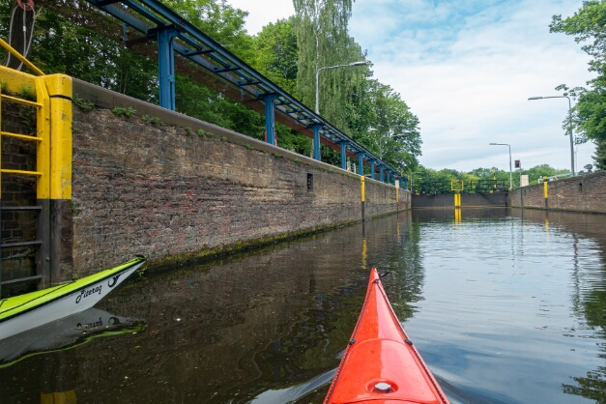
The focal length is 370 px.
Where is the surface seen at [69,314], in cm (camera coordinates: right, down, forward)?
(-260, 125, 414)

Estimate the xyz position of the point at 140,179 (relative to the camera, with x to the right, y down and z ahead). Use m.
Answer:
(-2.88, -0.40, 6.59)

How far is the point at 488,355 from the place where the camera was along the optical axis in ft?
10.4

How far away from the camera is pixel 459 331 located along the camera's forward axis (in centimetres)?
374

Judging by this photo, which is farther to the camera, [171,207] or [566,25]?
[566,25]

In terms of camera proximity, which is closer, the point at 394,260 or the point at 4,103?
the point at 4,103

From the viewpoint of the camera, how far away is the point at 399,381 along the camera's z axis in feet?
5.78

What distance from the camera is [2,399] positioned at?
253 centimetres

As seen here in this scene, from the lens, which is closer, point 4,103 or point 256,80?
point 4,103

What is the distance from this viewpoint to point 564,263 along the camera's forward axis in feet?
22.9

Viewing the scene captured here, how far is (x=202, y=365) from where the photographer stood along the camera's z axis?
3.01 m

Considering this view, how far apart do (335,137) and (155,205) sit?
15640 mm

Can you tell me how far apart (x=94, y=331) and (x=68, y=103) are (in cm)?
327

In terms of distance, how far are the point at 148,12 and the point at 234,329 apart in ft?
22.5

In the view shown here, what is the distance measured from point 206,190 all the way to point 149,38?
381 cm

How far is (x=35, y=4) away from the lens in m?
8.71

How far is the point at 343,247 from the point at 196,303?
6043 millimetres

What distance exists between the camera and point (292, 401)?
2.44 meters

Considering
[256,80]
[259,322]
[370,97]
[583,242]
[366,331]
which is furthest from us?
[370,97]

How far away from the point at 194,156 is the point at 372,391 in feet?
23.2

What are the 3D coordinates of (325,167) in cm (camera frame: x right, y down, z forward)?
(99, -152, 1652)

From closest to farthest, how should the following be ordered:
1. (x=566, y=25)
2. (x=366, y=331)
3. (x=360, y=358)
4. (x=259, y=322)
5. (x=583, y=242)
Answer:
(x=360, y=358) → (x=366, y=331) → (x=259, y=322) → (x=583, y=242) → (x=566, y=25)

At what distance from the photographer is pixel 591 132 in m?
20.5
